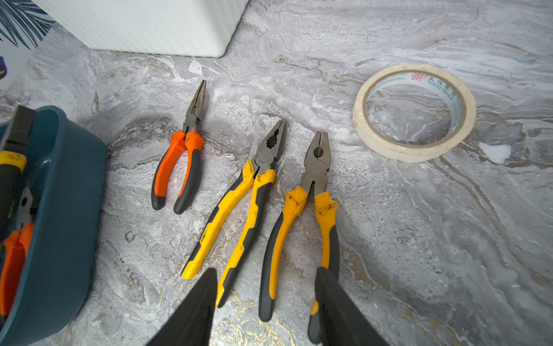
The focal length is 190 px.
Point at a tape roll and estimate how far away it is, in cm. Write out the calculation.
Position in the image: (425, 76)
Edge pixels: (414, 64), (414, 162)
Size in the image = 162 - 64 = 98 px
Physical size ~ 10.2 cm
Distance = focal length * physical size / size in the image = 190 * 10.2 / 98 = 19.8 cm
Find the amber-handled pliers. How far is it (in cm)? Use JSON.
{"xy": [187, 138], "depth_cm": 22.8}
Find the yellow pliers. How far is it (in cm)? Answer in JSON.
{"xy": [258, 174], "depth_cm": 19.8}
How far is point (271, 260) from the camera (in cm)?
16.6
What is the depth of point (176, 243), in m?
0.210
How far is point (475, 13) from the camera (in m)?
0.225
